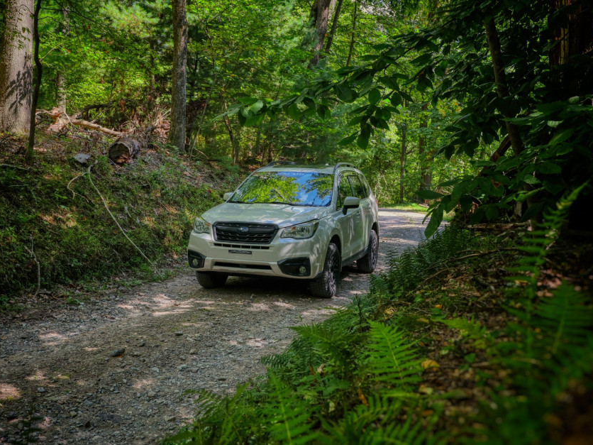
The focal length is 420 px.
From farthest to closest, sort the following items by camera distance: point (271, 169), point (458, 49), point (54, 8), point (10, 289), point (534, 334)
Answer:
point (54, 8) > point (271, 169) > point (10, 289) > point (458, 49) > point (534, 334)

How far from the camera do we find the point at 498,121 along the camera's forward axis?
367cm

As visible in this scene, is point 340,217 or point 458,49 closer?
point 458,49

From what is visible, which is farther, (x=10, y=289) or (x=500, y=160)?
(x=10, y=289)

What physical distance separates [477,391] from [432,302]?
177cm

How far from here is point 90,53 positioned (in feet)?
45.1

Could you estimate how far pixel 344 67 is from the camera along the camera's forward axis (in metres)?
3.13

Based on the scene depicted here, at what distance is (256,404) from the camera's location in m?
3.01

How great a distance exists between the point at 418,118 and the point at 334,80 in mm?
22146

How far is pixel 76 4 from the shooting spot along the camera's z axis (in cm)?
996

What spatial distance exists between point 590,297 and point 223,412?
2170mm

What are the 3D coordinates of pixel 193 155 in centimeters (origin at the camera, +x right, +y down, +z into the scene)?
(-383, -250, 1547)

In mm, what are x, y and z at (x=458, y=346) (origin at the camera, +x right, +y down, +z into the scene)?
(722, 553, 1843)

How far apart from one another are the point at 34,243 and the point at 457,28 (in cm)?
723

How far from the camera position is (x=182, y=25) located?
44.5ft

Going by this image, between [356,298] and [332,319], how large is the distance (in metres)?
0.30

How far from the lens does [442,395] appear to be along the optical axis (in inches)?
52.2

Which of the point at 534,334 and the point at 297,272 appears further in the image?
the point at 297,272

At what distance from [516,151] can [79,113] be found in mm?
14644

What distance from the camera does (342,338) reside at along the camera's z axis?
2.82 metres

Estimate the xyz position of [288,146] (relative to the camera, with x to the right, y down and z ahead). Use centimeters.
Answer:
(-35, -326, 1783)

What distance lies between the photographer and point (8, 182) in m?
7.95

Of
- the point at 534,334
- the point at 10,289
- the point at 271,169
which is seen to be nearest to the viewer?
the point at 534,334
